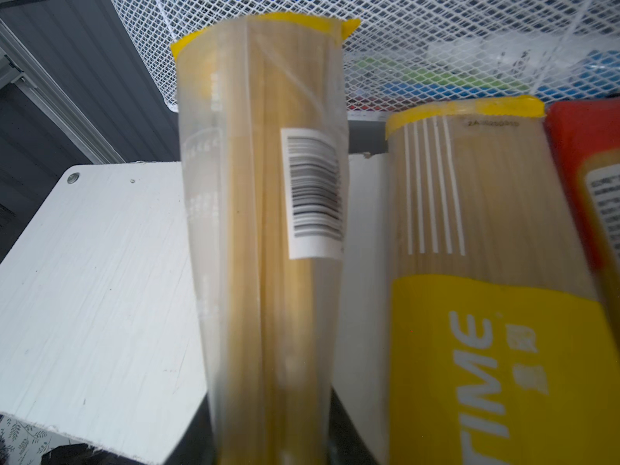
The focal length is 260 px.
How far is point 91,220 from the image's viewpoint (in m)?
0.206

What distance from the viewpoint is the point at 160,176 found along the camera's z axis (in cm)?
22.2

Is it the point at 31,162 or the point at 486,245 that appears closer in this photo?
the point at 486,245

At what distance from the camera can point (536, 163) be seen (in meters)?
0.160

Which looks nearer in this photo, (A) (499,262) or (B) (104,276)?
(A) (499,262)

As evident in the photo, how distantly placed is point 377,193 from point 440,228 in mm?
55

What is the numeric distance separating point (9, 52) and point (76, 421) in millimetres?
629

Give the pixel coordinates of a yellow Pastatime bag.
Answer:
[268,241]

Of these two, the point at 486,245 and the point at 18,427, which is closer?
the point at 486,245

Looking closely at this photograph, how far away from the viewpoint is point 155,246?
0.186 m

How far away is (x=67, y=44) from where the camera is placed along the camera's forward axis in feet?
1.252

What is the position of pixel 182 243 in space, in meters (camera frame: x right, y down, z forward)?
(-0.097, 0.008, 0.186)

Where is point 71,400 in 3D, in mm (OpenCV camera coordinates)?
(-143, 95, 138)

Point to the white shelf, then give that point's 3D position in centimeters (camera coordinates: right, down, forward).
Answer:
(74,281), at (-18.2, 3.6, 17.8)

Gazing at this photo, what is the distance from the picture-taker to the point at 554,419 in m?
0.103

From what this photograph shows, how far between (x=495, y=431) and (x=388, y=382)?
0.042 m

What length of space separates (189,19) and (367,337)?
0.245 meters

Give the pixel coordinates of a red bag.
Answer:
[618, 201]

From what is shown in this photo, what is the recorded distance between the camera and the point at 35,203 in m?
0.481

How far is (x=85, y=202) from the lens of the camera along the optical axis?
8.57 inches
